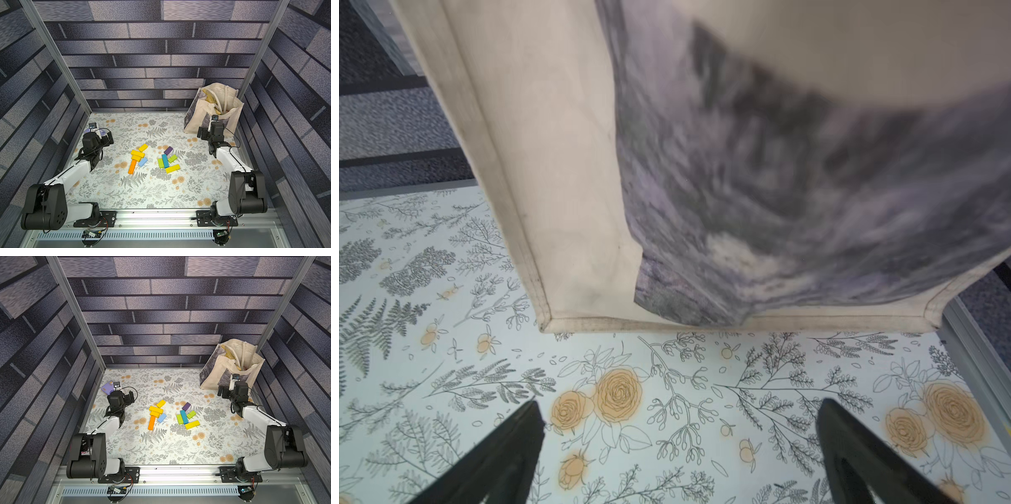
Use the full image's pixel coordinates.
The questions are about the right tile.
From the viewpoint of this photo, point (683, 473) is 7.9 inches away.
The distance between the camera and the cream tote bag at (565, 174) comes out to 6.2 inches.
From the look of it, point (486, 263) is 12.2 inches from the camera.
